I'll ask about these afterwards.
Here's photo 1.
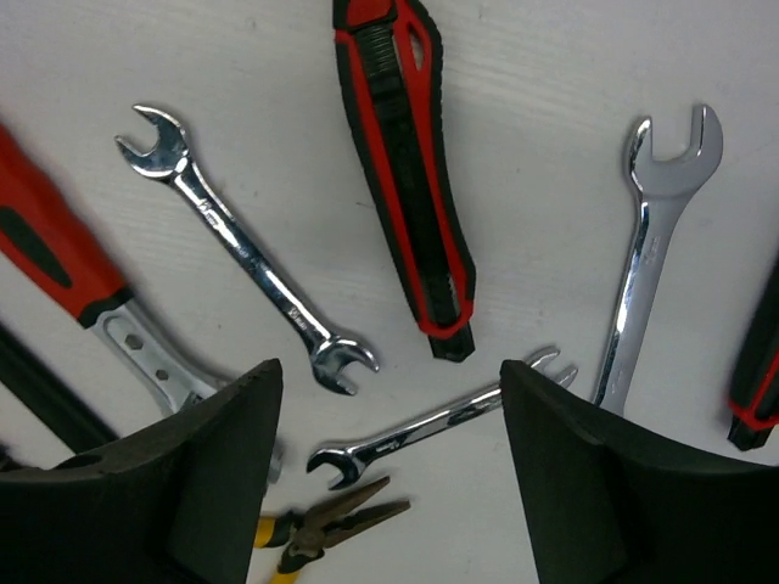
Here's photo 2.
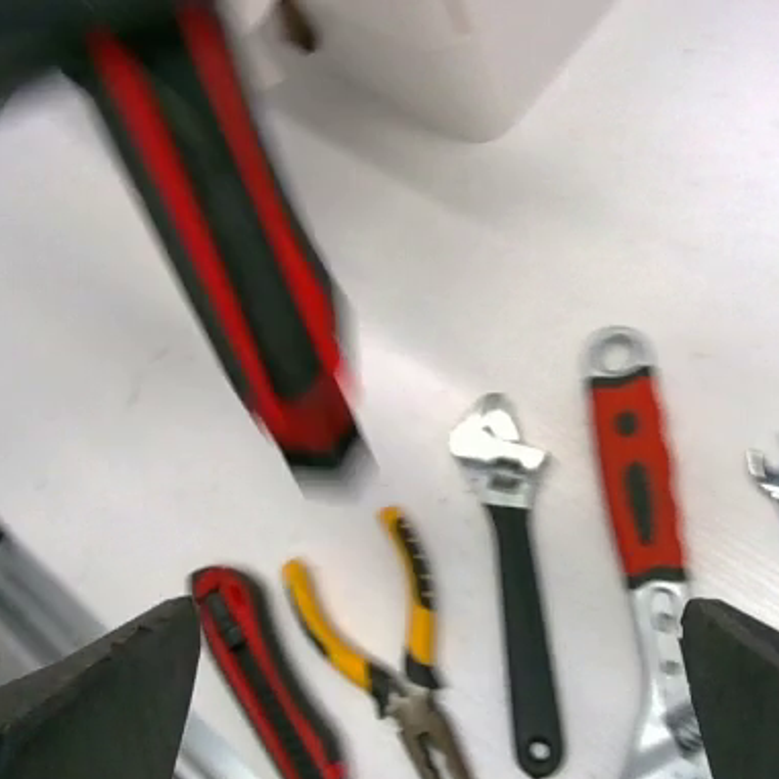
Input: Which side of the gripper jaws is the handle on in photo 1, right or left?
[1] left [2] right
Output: 1
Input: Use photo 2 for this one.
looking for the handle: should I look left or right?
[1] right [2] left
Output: 1
